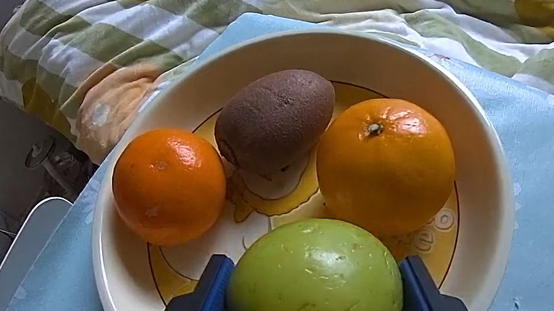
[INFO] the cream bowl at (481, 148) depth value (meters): 0.149
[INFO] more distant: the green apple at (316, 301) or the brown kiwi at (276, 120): brown kiwi
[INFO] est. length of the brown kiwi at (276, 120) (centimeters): 6.5
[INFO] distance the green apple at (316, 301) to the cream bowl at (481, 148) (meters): 0.105
